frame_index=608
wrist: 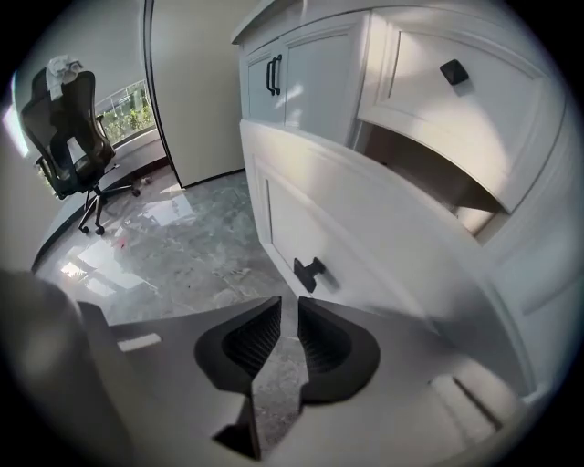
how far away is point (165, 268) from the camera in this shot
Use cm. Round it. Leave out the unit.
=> 44
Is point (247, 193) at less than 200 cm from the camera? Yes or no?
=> yes
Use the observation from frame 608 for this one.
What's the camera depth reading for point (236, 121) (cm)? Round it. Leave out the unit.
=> 72
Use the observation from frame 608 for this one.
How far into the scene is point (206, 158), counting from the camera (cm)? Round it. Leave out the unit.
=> 76
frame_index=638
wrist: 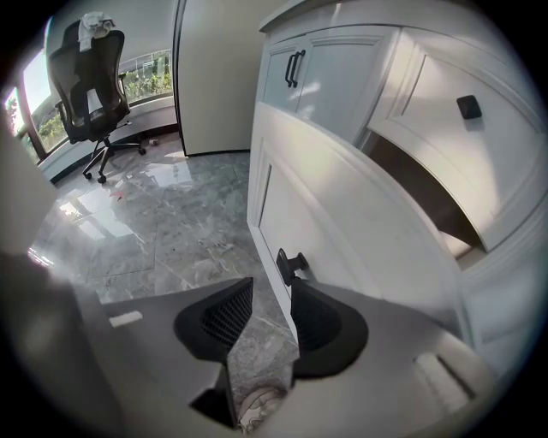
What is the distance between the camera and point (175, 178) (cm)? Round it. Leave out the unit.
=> 65
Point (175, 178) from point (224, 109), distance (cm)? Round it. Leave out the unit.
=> 55
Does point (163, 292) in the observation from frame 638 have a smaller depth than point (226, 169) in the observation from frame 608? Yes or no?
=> yes
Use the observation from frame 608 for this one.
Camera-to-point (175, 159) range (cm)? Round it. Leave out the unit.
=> 66
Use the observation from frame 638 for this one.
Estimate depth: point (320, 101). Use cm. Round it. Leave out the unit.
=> 25
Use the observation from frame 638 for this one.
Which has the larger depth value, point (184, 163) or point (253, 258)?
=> point (184, 163)
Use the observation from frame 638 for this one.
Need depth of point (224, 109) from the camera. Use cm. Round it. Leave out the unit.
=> 68
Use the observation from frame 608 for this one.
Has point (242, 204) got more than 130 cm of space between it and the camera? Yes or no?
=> no
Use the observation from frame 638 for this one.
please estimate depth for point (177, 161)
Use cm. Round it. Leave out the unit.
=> 77
